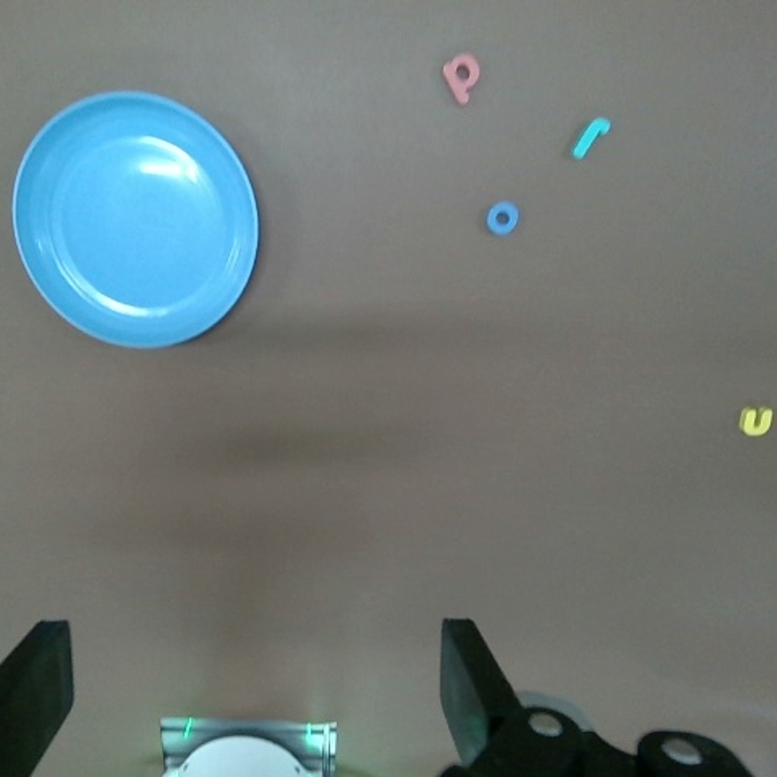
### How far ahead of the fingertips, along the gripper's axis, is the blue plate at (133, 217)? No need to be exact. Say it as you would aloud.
three hundred sixty-nine millimetres

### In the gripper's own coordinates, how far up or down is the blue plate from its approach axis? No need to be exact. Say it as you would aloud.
up one hundred seventy-eight millimetres

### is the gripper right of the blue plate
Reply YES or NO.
YES

